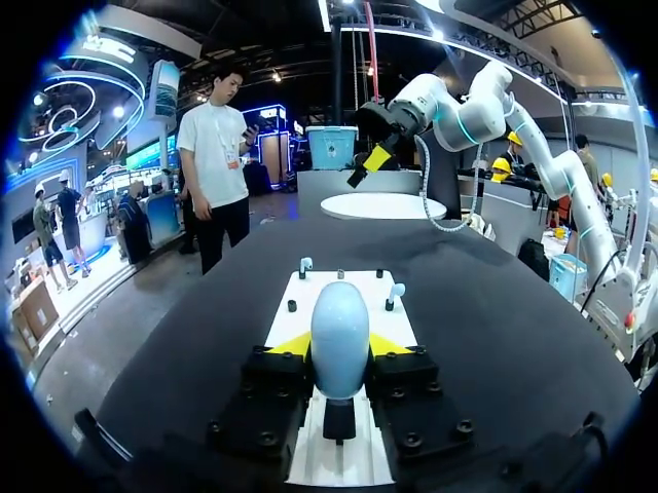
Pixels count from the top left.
In the real scene, the pale blue earbud case at 339,324 and point 156,200 are separated by 320.5 cm, point to point.
Between point 506,367 and the pale blue earbud case at 339,324, the object deeper in the scene is point 506,367.
In this image, the depth of point 354,79 is roughly 379.1 cm.
Of point 172,139 and point 513,342, the one nearer the lens is point 513,342.
Point 317,196 lies at roughly 133.8 cm from the camera.
Point 156,200 is at a depth of 206.3 cm.
Point 507,275 has a depth from the camera of 31.3 cm.
